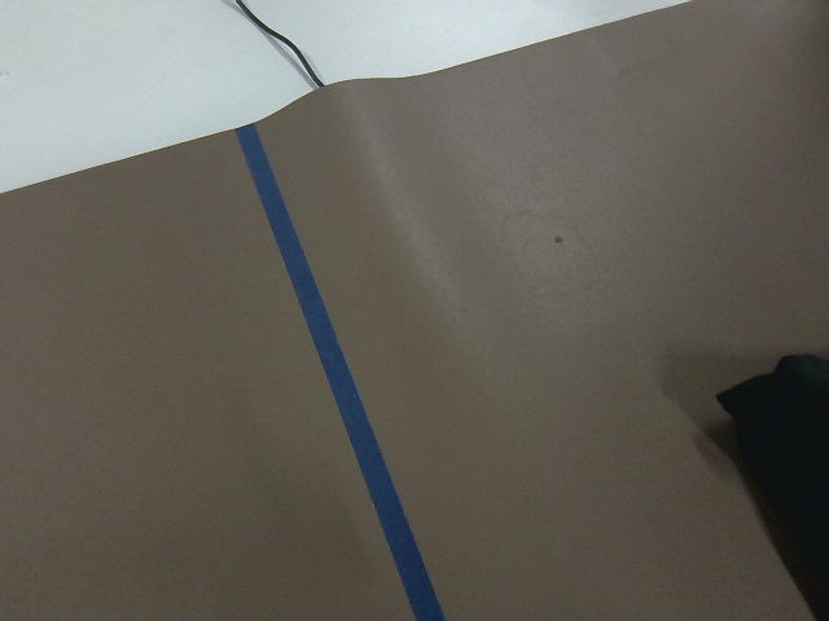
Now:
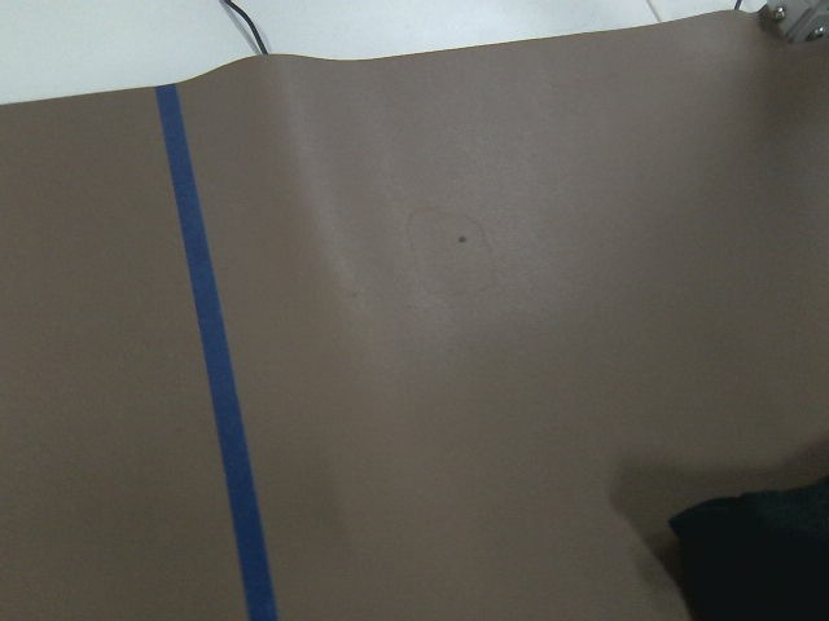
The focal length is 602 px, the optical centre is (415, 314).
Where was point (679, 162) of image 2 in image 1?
[762, 131]
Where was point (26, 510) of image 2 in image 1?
[188, 558]
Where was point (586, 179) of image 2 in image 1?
[670, 162]
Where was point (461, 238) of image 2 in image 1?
[557, 239]
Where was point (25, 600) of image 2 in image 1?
out of view
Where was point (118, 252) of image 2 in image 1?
[230, 297]
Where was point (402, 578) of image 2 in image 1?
[558, 586]
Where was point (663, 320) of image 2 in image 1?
[774, 295]
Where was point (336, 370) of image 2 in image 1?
[457, 386]
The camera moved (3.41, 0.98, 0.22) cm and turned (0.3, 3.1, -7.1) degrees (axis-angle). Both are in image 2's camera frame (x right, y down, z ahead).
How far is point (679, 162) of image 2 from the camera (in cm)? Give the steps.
Match in image 1: (762, 131)
Lens distortion: small
Corrected for the turn = (762, 131) rotated by (-0.3, -3.1, 7.1) degrees = (738, 181)
Disparity in x = 738 - 679 = 59 px
Pixels from centre = 738 - 415 = 323 px
Depth = (focal length * move right - pixels from centre * move ahead) / disparity = (602 * 3.41 - 323 * 0.22) / 59 = (2052.82 - 71.06) / 59 = 1981.76 / 59 = 33.6 cm
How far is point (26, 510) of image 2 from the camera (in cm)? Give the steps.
Match in image 1: (188, 558)
Lens distortion: small
Corrected for the turn = (188, 558) rotated by (-0.3, -3.1, 7.1) degrees = (120, 535)
Disparity in x = 120 - 26 = 94 px
Pixels from centre = 120 - 415 = -295 px
Depth = (focal length * move right - pixels from centre * move ahead) / disparity = (602 * 3.41 - (-295) * 0.22) / 94 = (2052.82 - (-64.9)) / 94 = 2117.72 / 94 = 22.5 cm
